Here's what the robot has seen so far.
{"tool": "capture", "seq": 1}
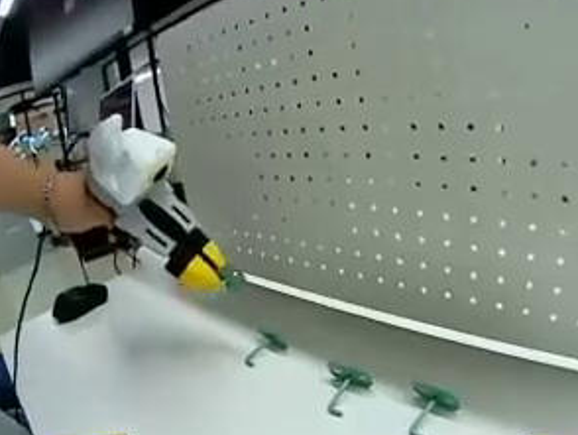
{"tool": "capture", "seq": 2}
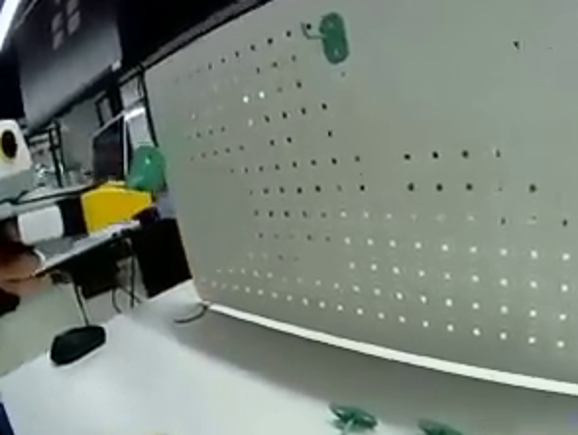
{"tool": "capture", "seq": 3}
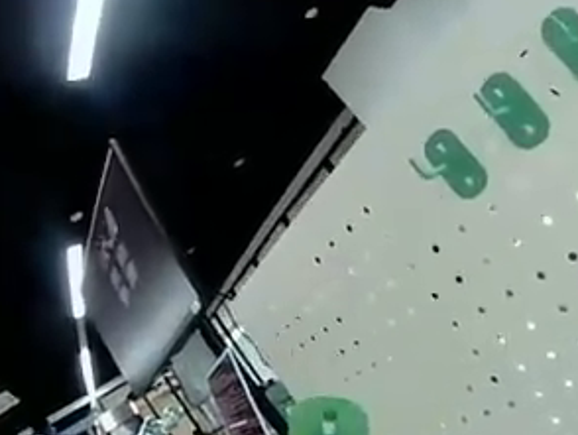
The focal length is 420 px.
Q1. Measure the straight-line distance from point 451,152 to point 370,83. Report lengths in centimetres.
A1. 292.1

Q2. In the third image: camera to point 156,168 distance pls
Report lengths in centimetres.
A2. 315.0

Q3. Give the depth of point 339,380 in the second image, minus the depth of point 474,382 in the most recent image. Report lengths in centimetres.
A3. 12.1

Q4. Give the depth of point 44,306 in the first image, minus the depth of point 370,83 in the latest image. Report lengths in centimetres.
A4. -59.7

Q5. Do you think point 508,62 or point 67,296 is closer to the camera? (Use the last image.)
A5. point 508,62

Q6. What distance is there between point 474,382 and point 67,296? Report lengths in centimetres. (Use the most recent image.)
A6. 401.8

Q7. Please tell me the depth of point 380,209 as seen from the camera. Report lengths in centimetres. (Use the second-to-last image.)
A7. 36.8

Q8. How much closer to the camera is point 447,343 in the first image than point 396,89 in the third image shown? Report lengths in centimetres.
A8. 245.9

